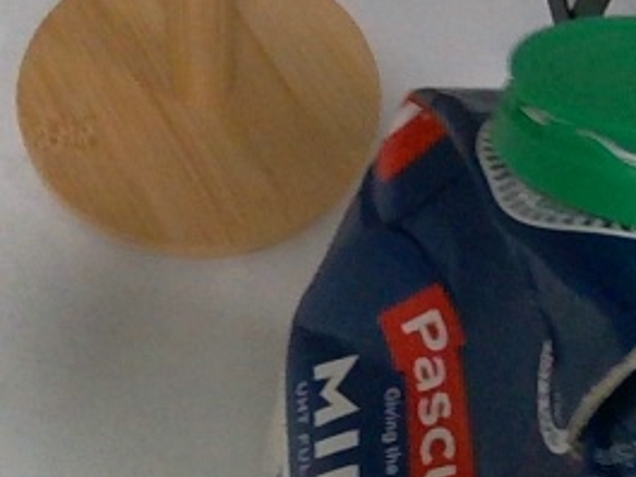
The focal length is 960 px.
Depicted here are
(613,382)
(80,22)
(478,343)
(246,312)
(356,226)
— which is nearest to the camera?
(613,382)

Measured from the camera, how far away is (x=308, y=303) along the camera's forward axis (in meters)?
0.180

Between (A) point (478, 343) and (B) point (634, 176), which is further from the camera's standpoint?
(A) point (478, 343)

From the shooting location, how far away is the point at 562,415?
0.094 meters

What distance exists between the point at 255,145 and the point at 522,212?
0.225 metres

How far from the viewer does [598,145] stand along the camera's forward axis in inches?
3.67

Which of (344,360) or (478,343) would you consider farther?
(344,360)

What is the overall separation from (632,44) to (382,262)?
62mm

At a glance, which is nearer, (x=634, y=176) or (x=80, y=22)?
(x=634, y=176)

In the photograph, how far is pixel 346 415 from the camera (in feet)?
0.536

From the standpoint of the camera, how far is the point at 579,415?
0.091 meters

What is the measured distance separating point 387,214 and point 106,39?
0.210 m

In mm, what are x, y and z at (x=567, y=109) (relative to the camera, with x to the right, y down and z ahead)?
(25, -13, 96)

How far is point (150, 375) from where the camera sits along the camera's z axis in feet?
0.967

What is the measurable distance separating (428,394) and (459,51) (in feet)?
0.789

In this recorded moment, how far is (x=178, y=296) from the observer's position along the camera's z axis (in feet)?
1.009

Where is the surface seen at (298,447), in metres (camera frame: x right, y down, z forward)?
(-0.004, 0.037, 0.174)

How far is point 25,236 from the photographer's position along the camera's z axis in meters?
0.311

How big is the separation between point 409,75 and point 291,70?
48mm

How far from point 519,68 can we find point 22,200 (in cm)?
24.6

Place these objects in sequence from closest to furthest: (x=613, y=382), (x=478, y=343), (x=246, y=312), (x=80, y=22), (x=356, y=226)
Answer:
1. (x=613, y=382)
2. (x=478, y=343)
3. (x=356, y=226)
4. (x=246, y=312)
5. (x=80, y=22)

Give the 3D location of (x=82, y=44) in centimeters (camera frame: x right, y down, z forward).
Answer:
(-8.3, -6.8, 33.1)

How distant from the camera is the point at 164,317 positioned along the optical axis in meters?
0.304
